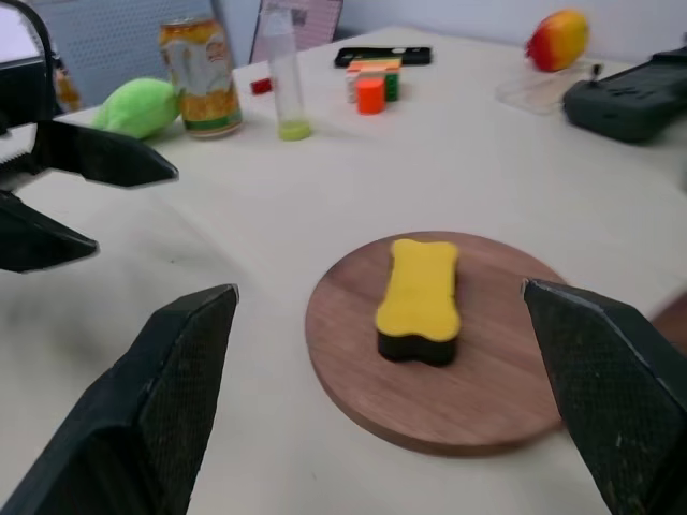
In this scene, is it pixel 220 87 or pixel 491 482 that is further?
pixel 220 87

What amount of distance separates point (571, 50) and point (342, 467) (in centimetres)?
56.9

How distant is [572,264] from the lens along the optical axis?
256 millimetres

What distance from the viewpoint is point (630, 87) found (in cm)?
38.3

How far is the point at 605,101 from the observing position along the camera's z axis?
37.6cm

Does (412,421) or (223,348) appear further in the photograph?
(412,421)

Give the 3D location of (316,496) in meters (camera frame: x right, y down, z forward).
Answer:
(-0.009, 0.093, 0.164)

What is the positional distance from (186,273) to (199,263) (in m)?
0.01

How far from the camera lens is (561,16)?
1.683 feet

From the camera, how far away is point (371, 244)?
270 millimetres

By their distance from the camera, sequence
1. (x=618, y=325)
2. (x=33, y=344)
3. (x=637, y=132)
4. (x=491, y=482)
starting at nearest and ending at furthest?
(x=618, y=325) < (x=491, y=482) < (x=33, y=344) < (x=637, y=132)

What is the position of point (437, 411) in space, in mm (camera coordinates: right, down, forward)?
(41, 64, 177)

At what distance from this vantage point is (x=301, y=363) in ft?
0.71

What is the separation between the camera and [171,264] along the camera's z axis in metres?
0.29

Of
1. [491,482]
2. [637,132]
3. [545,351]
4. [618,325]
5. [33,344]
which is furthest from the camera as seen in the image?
[637,132]

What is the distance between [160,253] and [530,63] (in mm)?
548

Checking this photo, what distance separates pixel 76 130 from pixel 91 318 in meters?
0.11

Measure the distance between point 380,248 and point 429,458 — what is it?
0.13m

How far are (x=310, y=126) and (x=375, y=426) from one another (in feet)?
1.24

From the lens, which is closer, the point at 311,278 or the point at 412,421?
the point at 412,421

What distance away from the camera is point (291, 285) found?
26.4cm

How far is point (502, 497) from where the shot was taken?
0.520 ft

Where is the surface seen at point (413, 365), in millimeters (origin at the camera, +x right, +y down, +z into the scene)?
(35, 49, 197)
